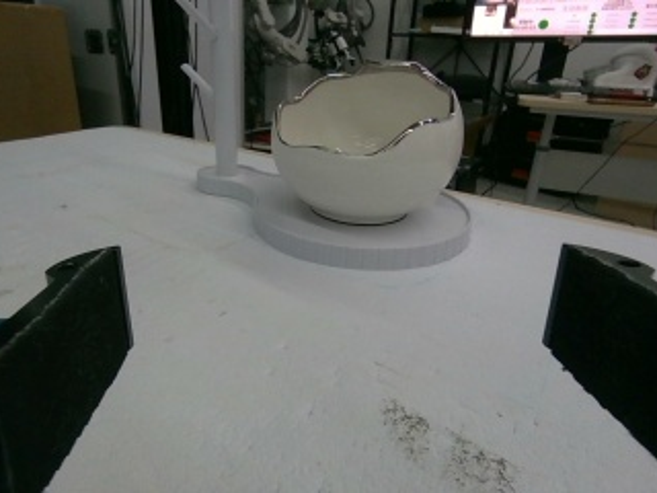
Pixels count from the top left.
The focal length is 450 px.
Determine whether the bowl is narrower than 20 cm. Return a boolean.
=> True
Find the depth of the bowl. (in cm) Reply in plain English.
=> Approximately 33.6 cm.
